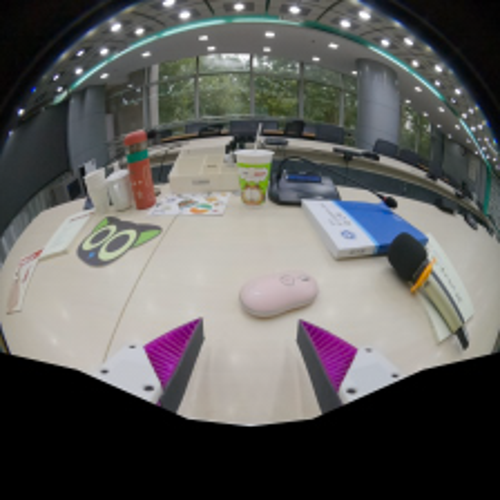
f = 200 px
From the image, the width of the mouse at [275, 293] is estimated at 48 millimetres.
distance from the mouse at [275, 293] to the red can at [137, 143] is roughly 472 millimetres
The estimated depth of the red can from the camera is 376 millimetres.
